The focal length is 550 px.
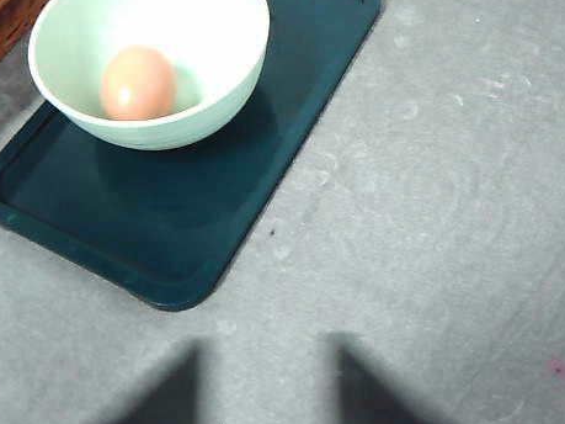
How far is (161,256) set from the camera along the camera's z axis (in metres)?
0.30

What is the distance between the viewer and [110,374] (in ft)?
0.92

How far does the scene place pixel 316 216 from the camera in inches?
12.51

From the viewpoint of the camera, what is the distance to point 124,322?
11.54 inches

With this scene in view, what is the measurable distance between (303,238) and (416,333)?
7.8 centimetres

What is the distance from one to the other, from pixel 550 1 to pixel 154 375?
0.35 m

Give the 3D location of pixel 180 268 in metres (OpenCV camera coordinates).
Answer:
(-0.056, 0.031, 0.301)

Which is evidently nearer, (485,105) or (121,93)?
(121,93)

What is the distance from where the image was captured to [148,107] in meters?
0.30

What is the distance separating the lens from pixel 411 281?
29.7 centimetres

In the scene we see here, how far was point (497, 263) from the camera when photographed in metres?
0.30

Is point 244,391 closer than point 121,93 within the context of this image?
Yes

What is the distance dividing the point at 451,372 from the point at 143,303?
162 millimetres

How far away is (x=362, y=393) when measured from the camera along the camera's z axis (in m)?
0.10

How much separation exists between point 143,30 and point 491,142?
226mm

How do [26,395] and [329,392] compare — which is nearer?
[329,392]

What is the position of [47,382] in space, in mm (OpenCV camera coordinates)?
(-120, 87, 280)

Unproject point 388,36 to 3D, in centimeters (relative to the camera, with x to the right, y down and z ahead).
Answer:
(7.1, -11.8, 37.9)

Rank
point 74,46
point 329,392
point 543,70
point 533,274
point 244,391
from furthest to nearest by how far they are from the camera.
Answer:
1. point 543,70
2. point 74,46
3. point 533,274
4. point 244,391
5. point 329,392

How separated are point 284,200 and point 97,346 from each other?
0.425 ft

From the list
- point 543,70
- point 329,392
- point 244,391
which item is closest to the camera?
point 329,392

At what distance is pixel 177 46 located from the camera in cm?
35.8

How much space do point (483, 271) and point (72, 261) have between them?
0.22 meters
